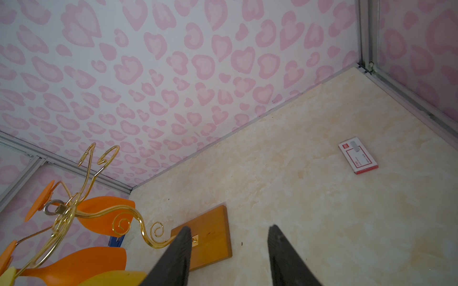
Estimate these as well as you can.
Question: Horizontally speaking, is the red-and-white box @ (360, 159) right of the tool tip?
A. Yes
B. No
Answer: A

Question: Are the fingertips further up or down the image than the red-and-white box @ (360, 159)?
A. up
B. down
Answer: B

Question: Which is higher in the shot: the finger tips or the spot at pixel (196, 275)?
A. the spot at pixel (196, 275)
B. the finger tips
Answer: B

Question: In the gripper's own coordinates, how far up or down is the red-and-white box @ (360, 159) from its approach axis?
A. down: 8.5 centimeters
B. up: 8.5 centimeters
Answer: A

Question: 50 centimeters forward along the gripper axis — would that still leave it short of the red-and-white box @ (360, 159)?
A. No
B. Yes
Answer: A

